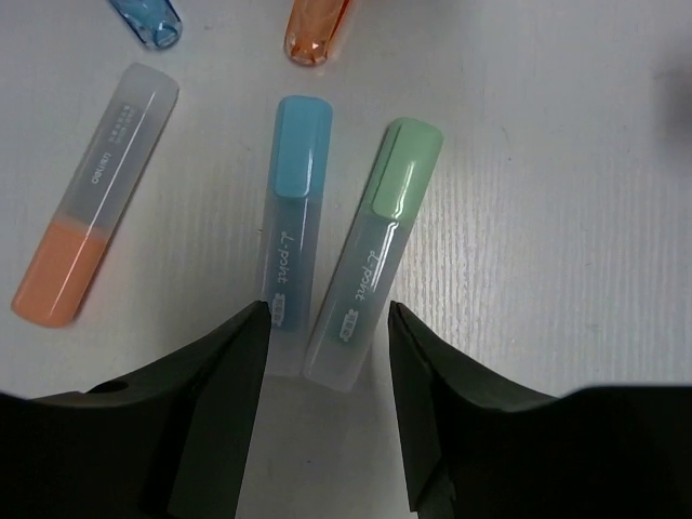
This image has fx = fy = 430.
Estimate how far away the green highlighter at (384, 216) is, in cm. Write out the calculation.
Actual span: about 12.0 cm
Edges: (324, 385), (419, 122)
Apparent span = sqrt((419 - 324)^2 + (385 - 122)^2) = 280 px
Depth = focal length * actual span / apparent span = 430 * 12.0 / 280 = 18.4 cm
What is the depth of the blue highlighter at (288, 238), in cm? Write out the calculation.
Actual span: about 11.8 cm
Edges: (274, 372), (305, 96)
Apparent span = sqrt((305 - 274)^2 + (372 - 96)^2) = 278 px
Depth = focal length * actual span / apparent span = 430 * 11.8 / 278 = 18.3 cm
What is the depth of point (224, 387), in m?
0.10
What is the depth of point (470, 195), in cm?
18.8
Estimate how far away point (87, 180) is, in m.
0.17
